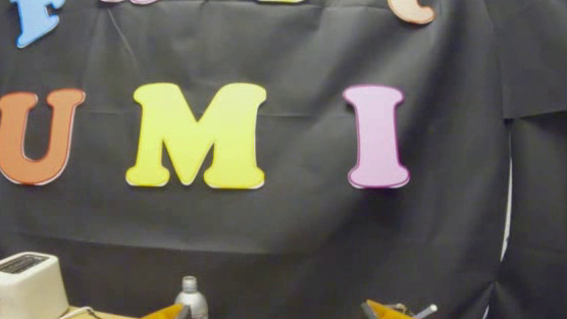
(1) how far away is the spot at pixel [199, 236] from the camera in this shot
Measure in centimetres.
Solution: 80.9 centimetres or so.
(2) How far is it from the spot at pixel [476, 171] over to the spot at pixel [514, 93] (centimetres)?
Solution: About 30.7 centimetres apart.
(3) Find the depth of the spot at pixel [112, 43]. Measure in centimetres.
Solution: Its depth is about 80.8 centimetres.
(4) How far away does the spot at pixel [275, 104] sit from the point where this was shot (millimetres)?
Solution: 861 millimetres.
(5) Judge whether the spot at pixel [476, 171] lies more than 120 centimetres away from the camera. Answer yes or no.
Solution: no
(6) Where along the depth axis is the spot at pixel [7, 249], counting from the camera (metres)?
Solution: Maybe 0.673 metres.
